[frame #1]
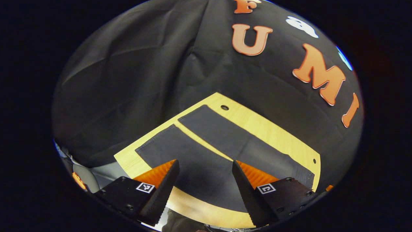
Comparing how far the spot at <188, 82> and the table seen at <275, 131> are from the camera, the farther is the spot at <188, 82>.
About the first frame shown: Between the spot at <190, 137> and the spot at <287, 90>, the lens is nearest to the spot at <190, 137>.
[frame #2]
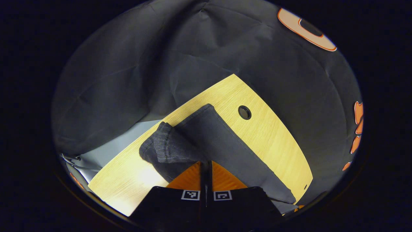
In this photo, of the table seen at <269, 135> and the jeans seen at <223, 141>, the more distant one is the table.
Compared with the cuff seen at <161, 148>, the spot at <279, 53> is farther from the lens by 9.5 cm.
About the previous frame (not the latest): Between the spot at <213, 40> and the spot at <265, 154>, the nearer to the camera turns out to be the spot at <265, 154>.
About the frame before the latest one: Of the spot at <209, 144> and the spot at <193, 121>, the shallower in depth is the spot at <209, 144>.
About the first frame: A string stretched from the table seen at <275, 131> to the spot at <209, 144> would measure 48.8 cm.
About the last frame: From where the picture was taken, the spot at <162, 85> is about 67.5 cm away.
